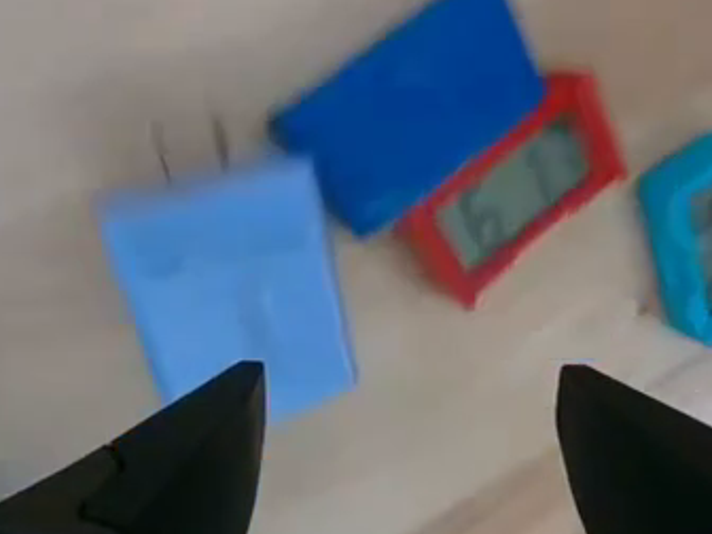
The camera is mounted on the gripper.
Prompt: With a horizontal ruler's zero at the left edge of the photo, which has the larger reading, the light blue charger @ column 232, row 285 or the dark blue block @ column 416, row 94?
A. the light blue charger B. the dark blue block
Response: B

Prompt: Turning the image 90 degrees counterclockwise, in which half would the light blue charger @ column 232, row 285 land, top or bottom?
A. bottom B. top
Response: A

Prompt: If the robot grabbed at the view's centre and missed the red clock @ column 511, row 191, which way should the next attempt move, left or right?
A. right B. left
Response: A

